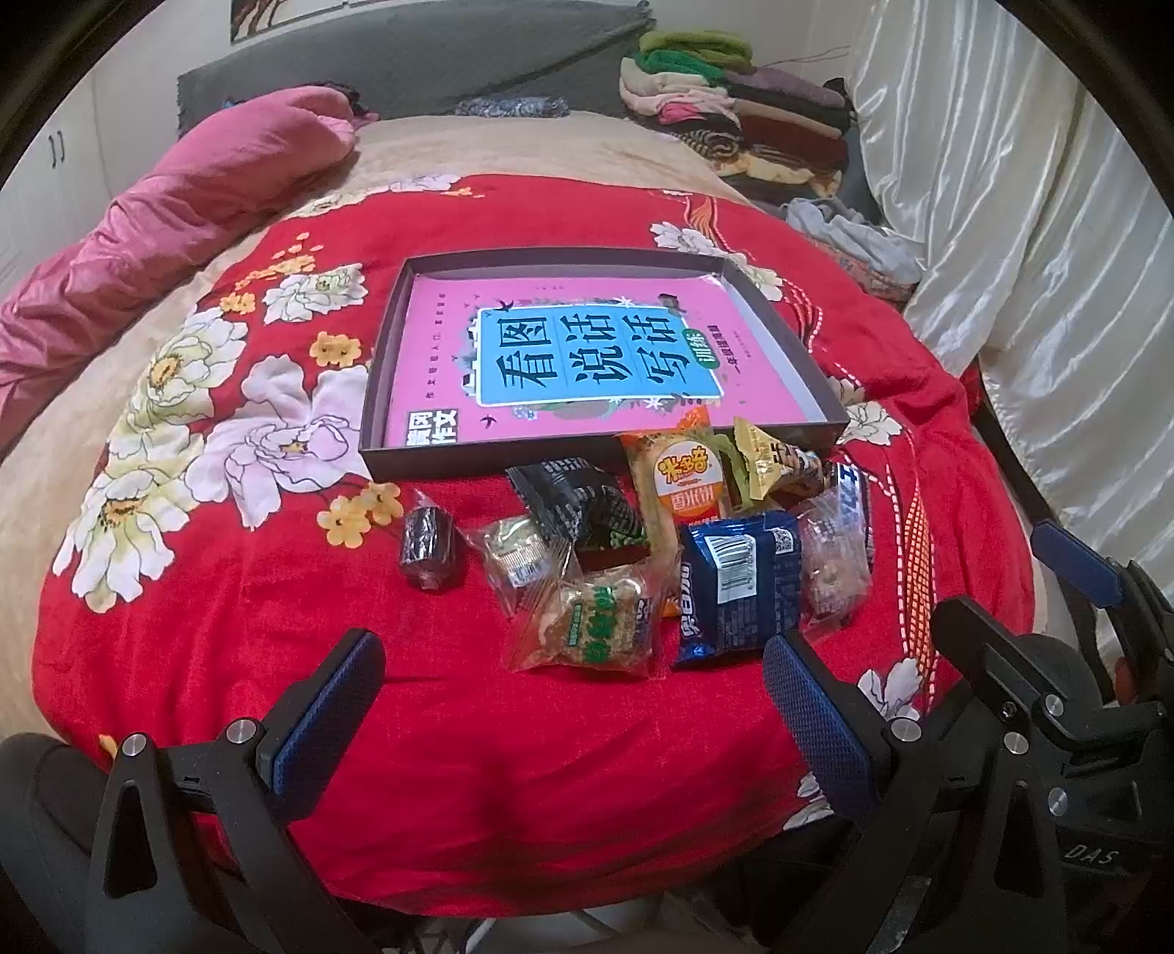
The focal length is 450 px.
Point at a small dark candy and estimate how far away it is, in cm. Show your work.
Position in the image: (428, 547)
Edge pixels: (428, 591), (436, 504)
Apparent size = √((436 - 428)² + (591 - 504)²) = 87 px
True size ≈ 4.1 cm
Depth = focal length · true size / apparent size = 450 · 4.1 / 87 = 21.2 cm
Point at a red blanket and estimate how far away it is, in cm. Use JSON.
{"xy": [220, 624], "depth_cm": 18.4}
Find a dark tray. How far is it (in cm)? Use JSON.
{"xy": [381, 411], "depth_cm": 25.4}
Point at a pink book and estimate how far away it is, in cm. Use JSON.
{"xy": [587, 352], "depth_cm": 31.2}
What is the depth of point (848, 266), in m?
1.13
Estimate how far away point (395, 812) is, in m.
0.15
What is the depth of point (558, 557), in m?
0.18
